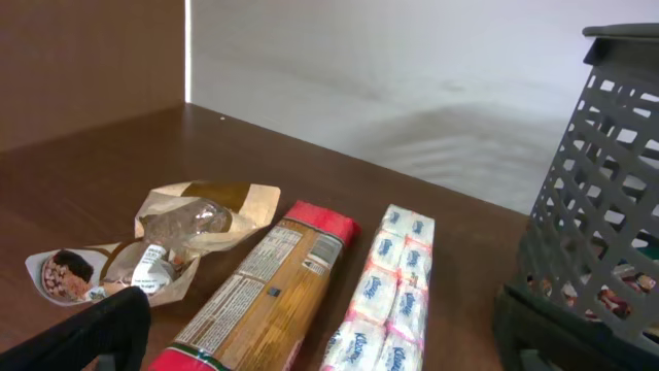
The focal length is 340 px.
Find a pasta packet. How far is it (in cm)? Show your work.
Location: (257, 299)
Edges: (229, 276), (302, 341)
Apparent span = sqrt((302 - 229)^2 + (341 - 276)^2) = 98 px
Real span: about 8.3 cm
Distance = focal length * real span / apparent span = 340 * 8.3 / 98 = 28.8 cm
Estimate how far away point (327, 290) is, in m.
0.337
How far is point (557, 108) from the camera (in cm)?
50.8
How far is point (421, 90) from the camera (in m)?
0.568
